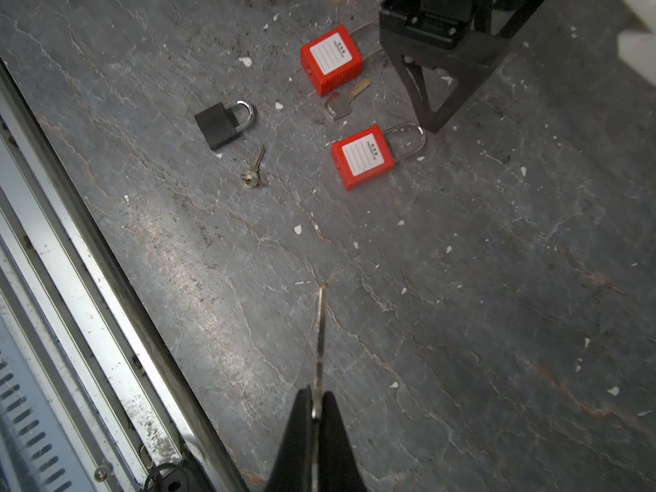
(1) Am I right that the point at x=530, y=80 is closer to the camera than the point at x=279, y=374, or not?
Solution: no
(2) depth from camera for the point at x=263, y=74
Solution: 26.4 centimetres
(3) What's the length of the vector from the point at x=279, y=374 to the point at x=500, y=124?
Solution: 30.9 centimetres
